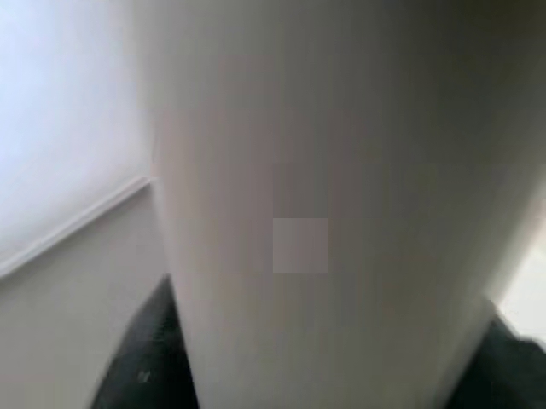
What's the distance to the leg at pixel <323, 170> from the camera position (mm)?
about 41 millimetres
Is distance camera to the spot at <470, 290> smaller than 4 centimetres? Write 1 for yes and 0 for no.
0
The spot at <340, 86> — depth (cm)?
about 3.8 centimetres
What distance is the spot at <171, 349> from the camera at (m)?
about 0.062 metres
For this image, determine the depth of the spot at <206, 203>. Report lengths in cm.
about 7.5 centimetres
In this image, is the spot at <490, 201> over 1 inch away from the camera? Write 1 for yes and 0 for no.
1
